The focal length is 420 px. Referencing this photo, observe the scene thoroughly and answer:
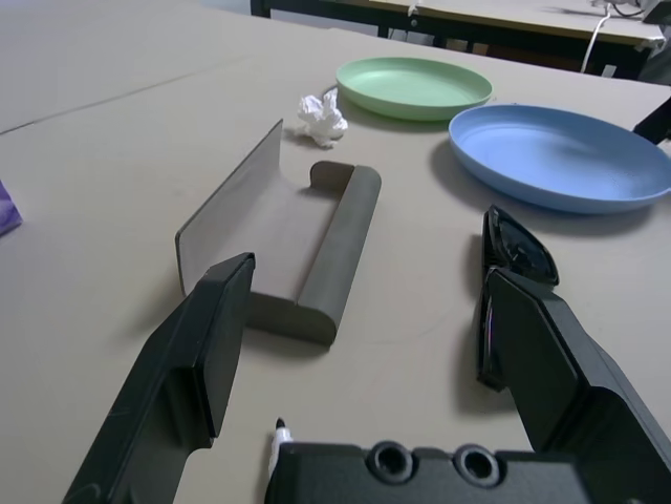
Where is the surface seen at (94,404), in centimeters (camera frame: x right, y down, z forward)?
(-11.0, 6.8, 18.9)

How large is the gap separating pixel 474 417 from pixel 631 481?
0.13 metres

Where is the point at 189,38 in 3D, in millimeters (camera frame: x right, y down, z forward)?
(-232, -348, 656)

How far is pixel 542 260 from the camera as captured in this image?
273 mm

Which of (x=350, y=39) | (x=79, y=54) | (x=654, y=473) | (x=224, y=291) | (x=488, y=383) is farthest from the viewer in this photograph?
(x=350, y=39)

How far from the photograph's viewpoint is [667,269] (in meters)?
0.29

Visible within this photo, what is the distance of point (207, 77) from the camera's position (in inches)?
20.65

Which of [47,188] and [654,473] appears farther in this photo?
[47,188]

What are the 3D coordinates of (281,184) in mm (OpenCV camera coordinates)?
(-43, -58, 335)

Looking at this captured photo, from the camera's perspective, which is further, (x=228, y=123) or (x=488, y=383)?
(x=228, y=123)

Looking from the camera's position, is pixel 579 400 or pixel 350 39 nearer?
pixel 579 400

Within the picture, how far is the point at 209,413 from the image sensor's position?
0.09 metres

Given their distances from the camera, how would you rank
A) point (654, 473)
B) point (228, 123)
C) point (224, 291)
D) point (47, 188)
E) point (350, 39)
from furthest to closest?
point (350, 39) → point (228, 123) → point (47, 188) → point (224, 291) → point (654, 473)

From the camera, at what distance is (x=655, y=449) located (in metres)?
0.07

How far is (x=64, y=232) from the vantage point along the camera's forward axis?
28.0 centimetres

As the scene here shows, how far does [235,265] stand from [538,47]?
111.5cm

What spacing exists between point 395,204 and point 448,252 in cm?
6.5

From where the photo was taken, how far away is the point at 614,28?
937mm

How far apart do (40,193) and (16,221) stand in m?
0.04

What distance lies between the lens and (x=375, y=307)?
0.24 meters

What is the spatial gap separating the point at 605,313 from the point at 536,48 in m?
0.95

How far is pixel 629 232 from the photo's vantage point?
319mm

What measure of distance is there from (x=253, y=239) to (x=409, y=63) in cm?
41.6
